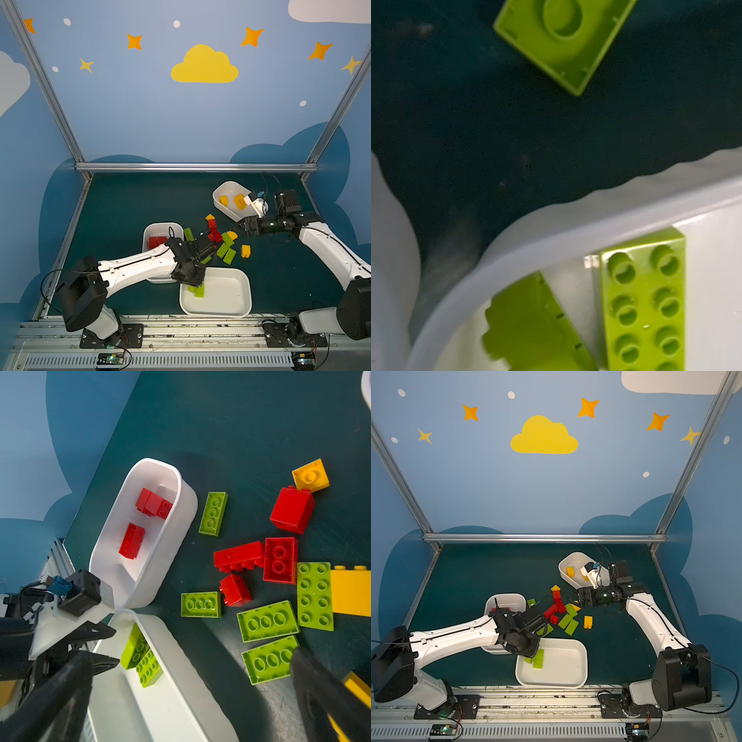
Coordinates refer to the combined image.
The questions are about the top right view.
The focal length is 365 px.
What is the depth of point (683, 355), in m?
0.15
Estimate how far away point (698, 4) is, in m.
0.12
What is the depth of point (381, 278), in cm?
7.7
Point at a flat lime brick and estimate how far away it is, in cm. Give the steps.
Pixel: (644, 318)
Endpoints: (604, 316), (684, 312)
Size in the image = sqrt((684 - 604)**2 + (316 - 312)**2) = 80 px
Actual size ~ 3.1 cm
Distance = focal length * actual size / size in the image = 365 * 3.1 / 80 = 14.1 cm
